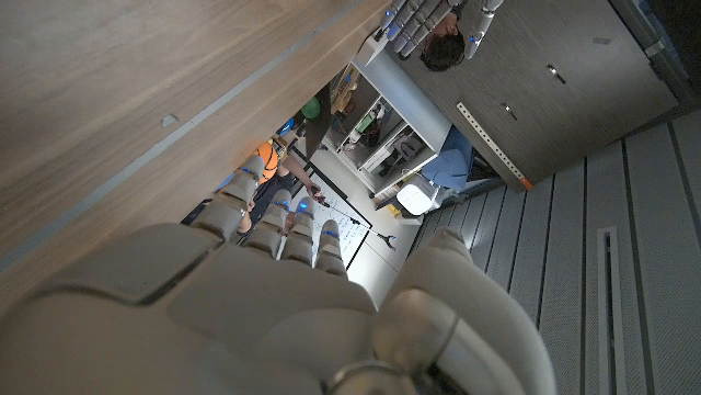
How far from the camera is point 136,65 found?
0.182 metres

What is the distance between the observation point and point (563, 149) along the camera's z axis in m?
1.945

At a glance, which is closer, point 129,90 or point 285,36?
point 129,90

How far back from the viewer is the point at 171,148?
0.292 metres

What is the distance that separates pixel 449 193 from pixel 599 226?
1.411 meters

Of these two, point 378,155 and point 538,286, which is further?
point 378,155

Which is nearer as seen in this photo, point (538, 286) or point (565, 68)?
point (538, 286)

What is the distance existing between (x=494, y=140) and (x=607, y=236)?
1069mm

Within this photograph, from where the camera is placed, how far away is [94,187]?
22.8 cm

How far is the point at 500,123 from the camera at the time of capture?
205.2 centimetres

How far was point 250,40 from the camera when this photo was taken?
0.277m

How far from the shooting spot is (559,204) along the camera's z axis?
1716 millimetres

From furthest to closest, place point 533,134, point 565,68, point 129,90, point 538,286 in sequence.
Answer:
point 533,134
point 565,68
point 538,286
point 129,90

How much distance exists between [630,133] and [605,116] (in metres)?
0.195

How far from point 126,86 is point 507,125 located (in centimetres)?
245.4

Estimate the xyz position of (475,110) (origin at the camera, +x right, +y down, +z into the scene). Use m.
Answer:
(1.115, -0.737, 2.080)

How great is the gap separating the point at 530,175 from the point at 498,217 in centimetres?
48.2

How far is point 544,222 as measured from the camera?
172.0cm

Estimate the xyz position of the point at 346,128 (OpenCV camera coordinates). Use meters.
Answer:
(0.009, -0.733, 2.584)

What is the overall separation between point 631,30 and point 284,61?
2.220 m

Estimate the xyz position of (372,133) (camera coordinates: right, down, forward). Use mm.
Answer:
(289, -688, 2577)

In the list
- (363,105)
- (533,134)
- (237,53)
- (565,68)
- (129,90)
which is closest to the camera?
(129,90)

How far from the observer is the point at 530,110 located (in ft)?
6.229
